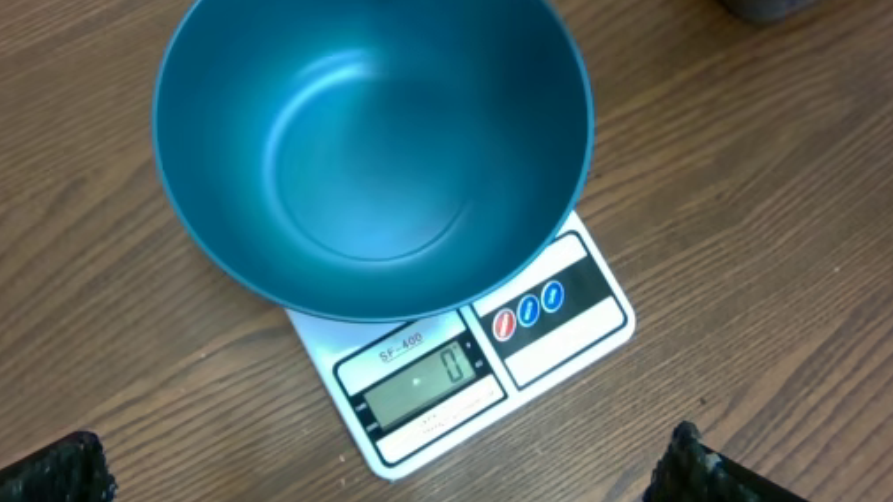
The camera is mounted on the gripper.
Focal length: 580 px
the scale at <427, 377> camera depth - 28 centimetres.
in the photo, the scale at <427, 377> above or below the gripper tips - Above.
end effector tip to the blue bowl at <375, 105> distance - 23 centimetres.
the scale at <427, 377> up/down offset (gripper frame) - 10 centimetres down.
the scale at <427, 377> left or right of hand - Right.
